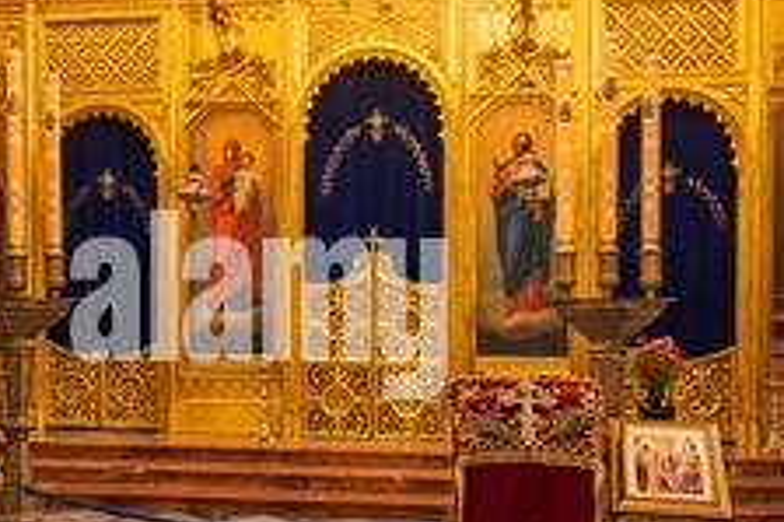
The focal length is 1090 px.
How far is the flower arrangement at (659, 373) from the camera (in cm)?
485.2
